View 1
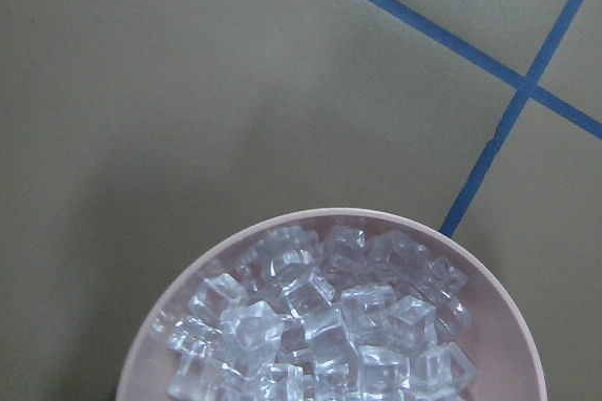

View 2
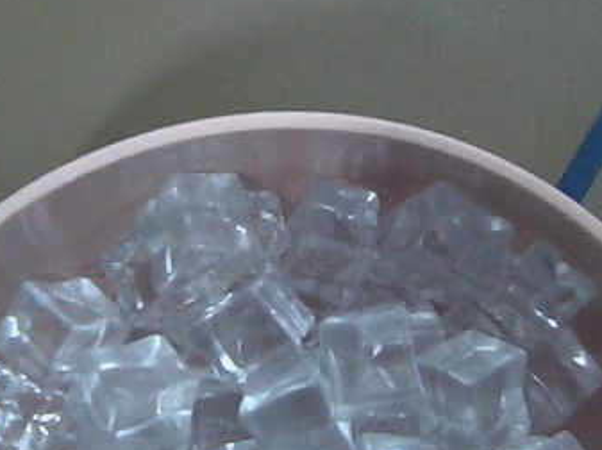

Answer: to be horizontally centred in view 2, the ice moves right.
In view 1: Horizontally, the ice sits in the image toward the right.
